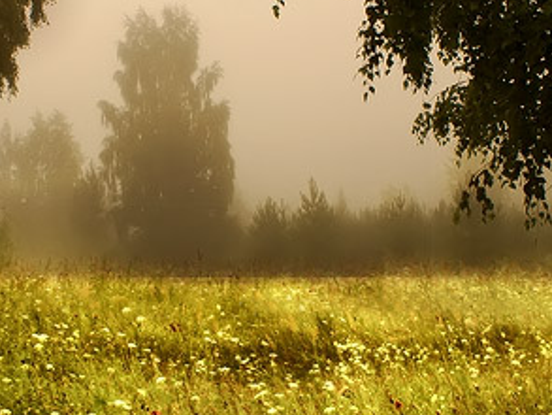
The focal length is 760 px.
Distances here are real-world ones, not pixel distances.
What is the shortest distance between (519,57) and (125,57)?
4051 centimetres

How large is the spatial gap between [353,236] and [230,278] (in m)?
19.6

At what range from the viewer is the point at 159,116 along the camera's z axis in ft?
141

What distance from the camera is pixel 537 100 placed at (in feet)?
18.9

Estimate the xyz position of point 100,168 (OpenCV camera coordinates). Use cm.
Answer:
(-953, -211, 4057)

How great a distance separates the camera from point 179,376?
8.36m

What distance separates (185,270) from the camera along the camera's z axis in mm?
16765

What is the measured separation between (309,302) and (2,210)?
3435cm

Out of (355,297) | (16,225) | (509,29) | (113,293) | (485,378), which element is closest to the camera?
(509,29)

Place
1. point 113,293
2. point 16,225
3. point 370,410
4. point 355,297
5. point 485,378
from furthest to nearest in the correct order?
point 16,225, point 355,297, point 113,293, point 485,378, point 370,410

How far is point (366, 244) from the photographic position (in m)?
34.4

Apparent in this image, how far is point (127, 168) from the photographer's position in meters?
41.1

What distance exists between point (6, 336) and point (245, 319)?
3.71 m

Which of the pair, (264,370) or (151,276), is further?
(151,276)

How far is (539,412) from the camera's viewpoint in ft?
22.4

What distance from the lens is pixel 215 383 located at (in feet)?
27.0

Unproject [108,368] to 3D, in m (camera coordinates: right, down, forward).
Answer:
(-1.81, 1.72, 8.17)

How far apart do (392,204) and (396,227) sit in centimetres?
108

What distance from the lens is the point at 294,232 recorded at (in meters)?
34.9

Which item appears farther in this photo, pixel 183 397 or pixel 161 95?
pixel 161 95

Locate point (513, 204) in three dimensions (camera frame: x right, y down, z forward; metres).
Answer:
(10.29, -0.19, 34.18)

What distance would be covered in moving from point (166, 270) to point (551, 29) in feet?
40.8

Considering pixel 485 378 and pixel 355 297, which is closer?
pixel 485 378
